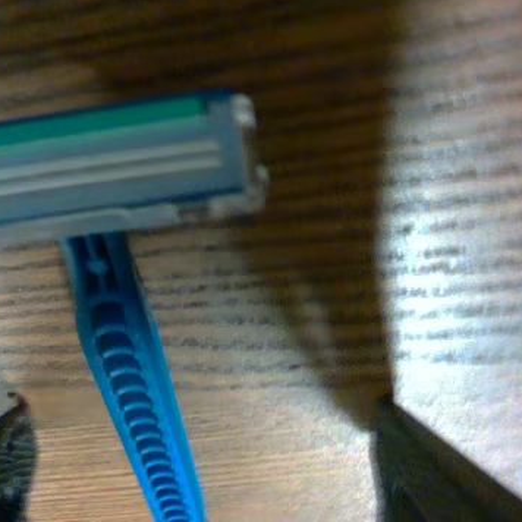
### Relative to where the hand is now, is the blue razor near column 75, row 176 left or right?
Left.

